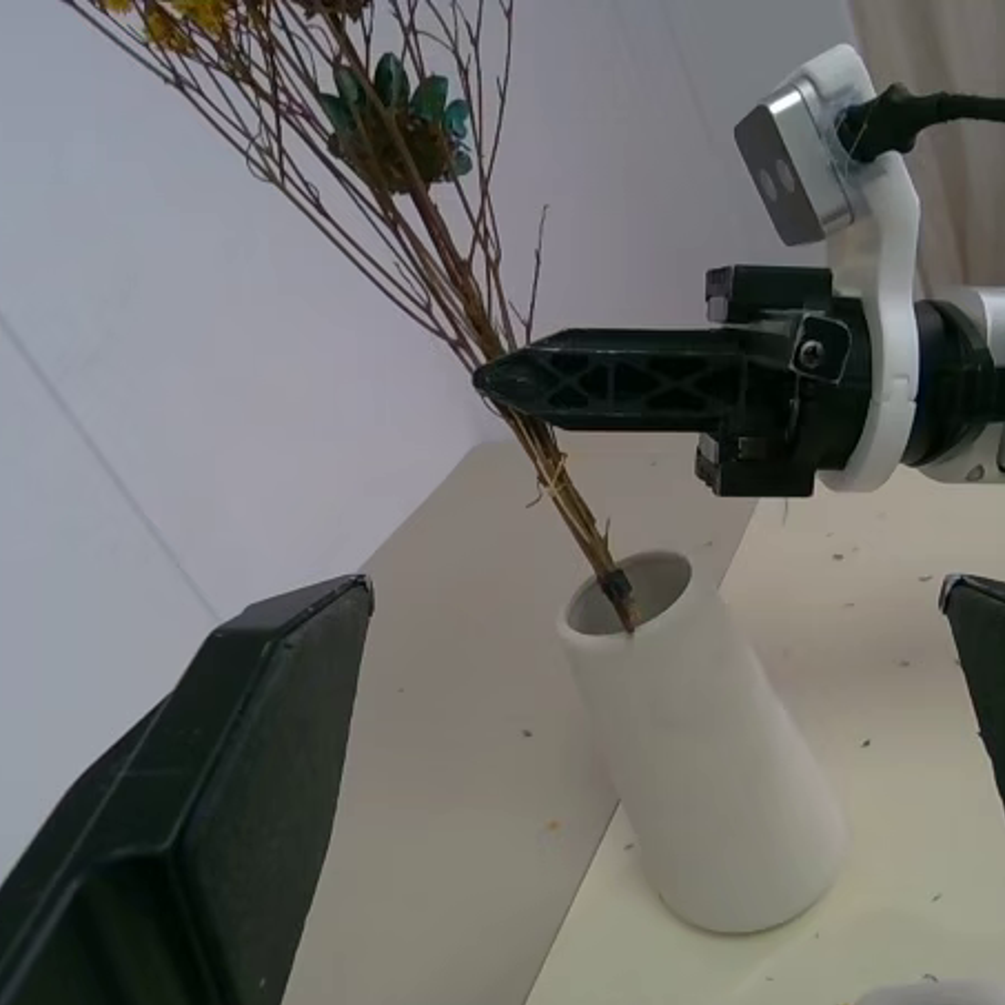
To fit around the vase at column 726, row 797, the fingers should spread 6.8 cm.
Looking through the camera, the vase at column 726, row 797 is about 31.2 cm away.
